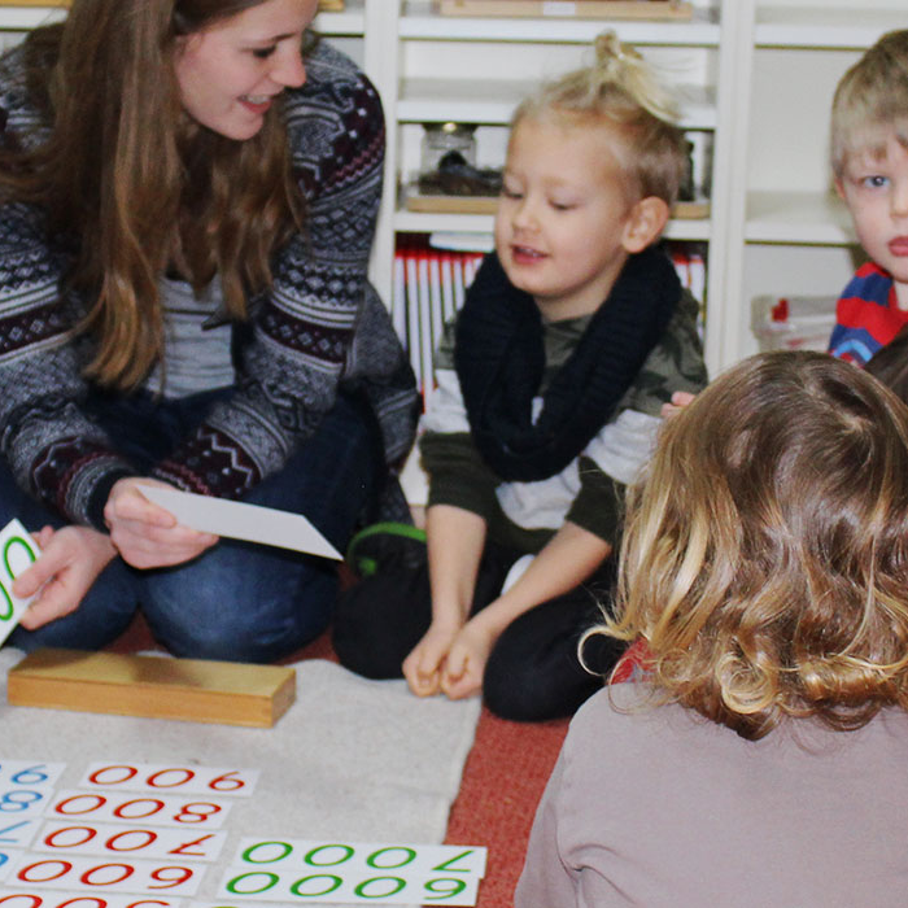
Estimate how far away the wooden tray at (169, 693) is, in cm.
184.9
